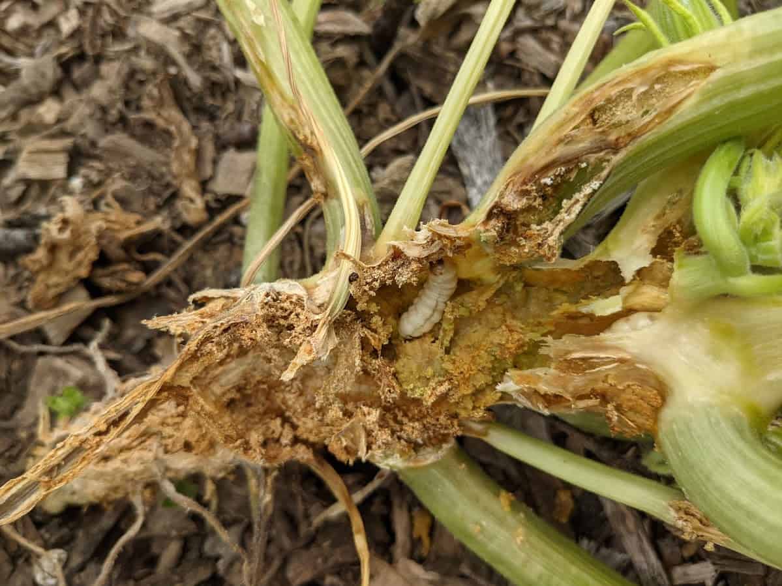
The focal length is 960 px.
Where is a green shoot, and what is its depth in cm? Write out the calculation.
Pixel: (267, 196)
Opposite edges: (259, 282), (273, 112)
Span in pixels = √((273 - 259)² + (282 - 112)²) = 171 px
Real span ≈ 5.0 cm
Depth = focal length × real span / span in pixels = 960 × 5.0 / 171 = 28.1 cm
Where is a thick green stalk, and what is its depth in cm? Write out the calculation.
Pixel: (599, 478)
Opposite edges: (466, 424), (751, 553)
Span in pixels = √((751 - 466)² + (553 - 424)²) = 313 px
Real span ≈ 8.2 cm
Depth = focal length × real span / span in pixels = 960 × 8.2 / 313 = 25.2 cm
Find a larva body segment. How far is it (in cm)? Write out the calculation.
Pixel: (429, 302)
Opposite edges: (406, 337), (452, 264)
Span in pixels = √((452 - 406)² + (337 - 264)²) = 86 px
Real span ≈ 2.1 cm
Depth = focal length × real span / span in pixels = 960 × 2.1 / 86 = 23.4 cm
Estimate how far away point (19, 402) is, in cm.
30.1
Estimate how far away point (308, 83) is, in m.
0.240
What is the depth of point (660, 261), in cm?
22.6
